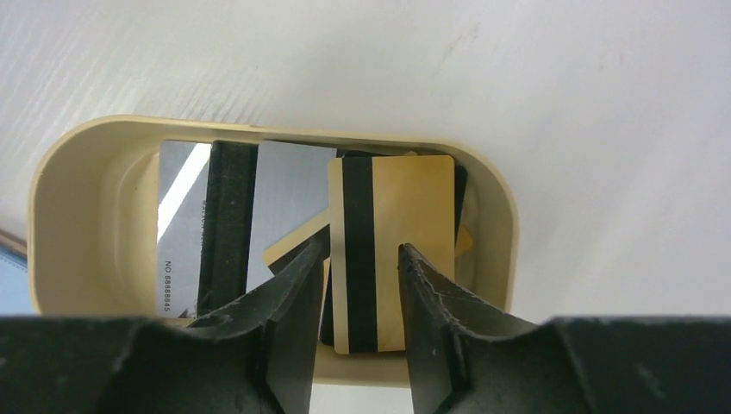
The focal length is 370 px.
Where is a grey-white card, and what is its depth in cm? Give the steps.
Location: (184, 155)
Edge pixels: (171, 317), (185, 142)
Span in pixels = √((185 − 171)² + (317 − 142)²) = 176 px
Physical span ≈ 8.4 cm
Distance from the camera = focal length × physical span ÷ span in pixels = 370 × 8.4 ÷ 176 = 17.7 cm
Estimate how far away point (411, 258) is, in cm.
12.3
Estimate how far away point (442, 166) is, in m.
0.154
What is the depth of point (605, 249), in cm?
19.4
